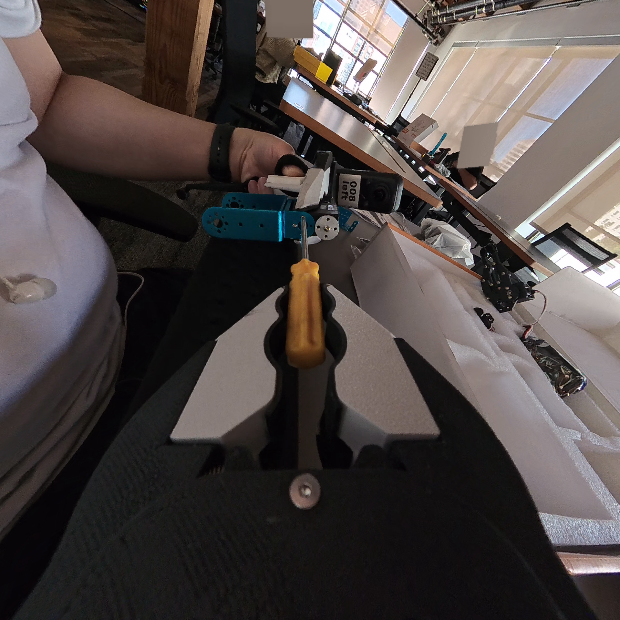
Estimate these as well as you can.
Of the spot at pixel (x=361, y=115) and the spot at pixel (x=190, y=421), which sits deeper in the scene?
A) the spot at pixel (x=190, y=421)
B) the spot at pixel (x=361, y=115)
B)
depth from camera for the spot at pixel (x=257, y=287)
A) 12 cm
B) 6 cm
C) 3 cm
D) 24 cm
D)
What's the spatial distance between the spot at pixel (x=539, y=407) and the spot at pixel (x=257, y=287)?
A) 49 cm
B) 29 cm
B)
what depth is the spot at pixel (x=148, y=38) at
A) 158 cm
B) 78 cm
A)
